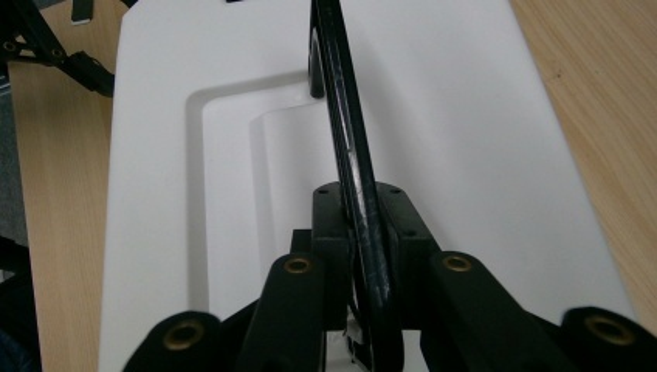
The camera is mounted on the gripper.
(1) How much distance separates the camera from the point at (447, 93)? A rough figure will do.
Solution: approximately 17 cm
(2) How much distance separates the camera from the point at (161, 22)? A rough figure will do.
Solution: approximately 21 cm
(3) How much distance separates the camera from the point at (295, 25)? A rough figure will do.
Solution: approximately 20 cm
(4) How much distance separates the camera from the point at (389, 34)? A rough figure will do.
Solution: approximately 19 cm
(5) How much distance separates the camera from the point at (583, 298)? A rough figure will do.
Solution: approximately 13 cm
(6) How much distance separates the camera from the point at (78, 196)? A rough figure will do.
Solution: approximately 30 cm
